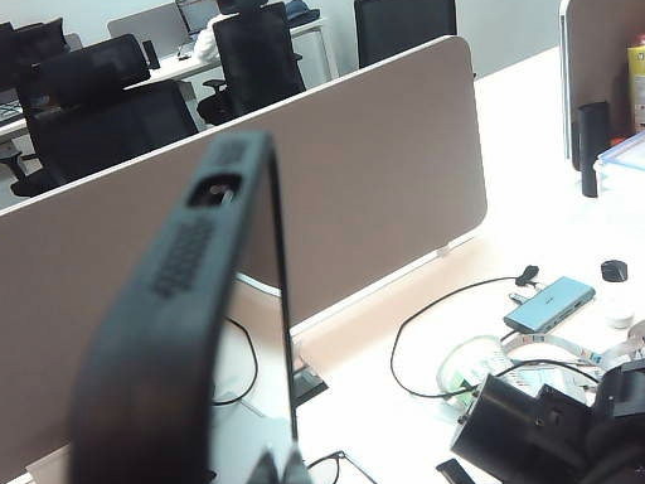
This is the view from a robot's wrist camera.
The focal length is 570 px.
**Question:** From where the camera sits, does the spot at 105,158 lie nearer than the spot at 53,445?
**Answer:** No

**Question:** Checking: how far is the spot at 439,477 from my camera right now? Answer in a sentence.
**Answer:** That's 0.60 m.

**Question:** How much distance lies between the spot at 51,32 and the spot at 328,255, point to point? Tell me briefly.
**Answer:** Roughly 2.65 m in a straight line.

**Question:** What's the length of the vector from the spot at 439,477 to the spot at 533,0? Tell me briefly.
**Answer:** Estimated: 2.90 m.

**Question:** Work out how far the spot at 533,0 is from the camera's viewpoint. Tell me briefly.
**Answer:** Roughly 2.92 m from the viewpoint.

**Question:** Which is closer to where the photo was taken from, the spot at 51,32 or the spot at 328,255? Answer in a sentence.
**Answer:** The spot at 328,255 sits closer.

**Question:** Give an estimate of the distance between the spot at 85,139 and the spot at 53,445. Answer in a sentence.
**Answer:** My estimate is 1.56 m.

